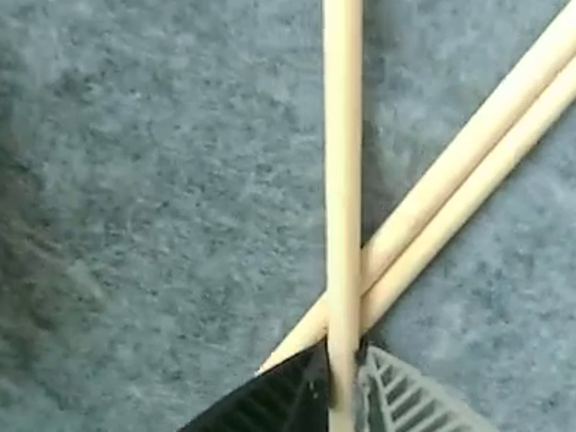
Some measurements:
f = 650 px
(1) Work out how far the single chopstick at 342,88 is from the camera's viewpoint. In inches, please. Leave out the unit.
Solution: 4.1
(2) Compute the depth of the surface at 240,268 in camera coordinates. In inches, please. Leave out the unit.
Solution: 4.8
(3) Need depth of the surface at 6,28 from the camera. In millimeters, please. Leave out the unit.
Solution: 115
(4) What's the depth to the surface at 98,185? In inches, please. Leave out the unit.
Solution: 4.8
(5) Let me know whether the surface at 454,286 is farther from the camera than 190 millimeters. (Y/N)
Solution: N
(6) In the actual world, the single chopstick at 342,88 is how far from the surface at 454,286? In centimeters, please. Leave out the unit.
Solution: 4.1
